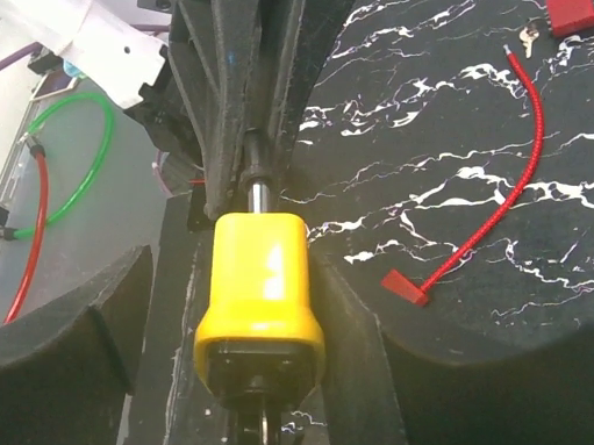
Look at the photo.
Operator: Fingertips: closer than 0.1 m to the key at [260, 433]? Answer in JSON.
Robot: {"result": true}
